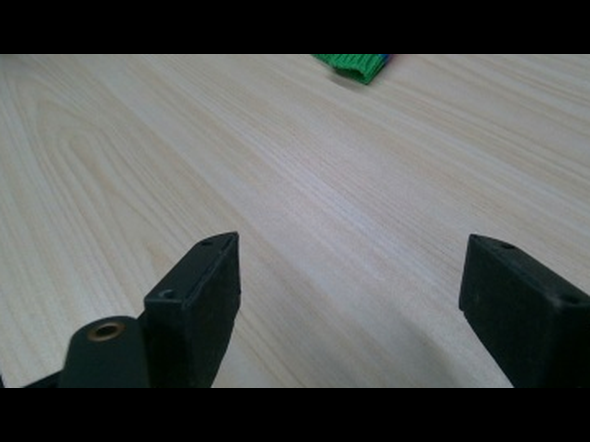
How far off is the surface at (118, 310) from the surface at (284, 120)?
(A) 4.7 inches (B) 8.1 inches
(A)
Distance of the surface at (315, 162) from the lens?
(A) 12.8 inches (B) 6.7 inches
(B)
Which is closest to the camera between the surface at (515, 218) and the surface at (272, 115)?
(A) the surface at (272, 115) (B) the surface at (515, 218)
(B)
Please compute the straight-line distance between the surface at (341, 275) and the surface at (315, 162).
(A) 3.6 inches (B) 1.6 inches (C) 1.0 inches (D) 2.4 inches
(D)
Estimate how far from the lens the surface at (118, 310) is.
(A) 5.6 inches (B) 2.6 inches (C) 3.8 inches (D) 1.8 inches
(A)
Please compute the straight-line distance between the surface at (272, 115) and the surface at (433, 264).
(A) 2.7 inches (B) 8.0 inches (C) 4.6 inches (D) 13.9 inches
(C)
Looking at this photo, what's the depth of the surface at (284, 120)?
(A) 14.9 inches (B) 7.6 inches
(B)
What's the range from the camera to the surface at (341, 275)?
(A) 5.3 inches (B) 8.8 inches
(A)
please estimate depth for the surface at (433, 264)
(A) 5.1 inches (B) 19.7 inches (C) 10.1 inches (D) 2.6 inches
(A)
